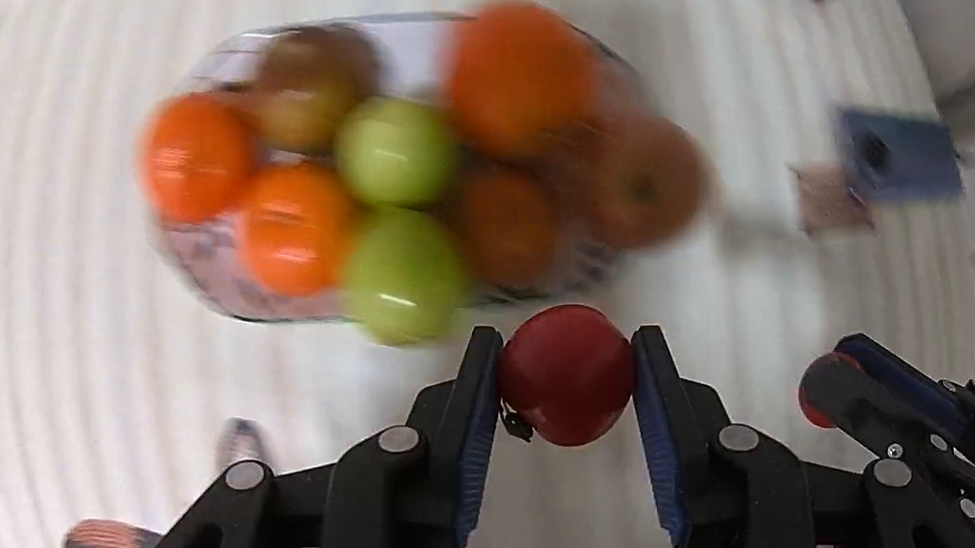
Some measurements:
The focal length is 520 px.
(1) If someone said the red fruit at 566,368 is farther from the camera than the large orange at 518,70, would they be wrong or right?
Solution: wrong
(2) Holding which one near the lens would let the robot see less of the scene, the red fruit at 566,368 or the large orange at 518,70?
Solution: the large orange
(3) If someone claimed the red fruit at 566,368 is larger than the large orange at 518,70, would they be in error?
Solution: yes
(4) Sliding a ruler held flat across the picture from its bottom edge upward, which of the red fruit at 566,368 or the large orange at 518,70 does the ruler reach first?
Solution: the red fruit
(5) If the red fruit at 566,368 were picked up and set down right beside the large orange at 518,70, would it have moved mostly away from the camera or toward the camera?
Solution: away from the camera
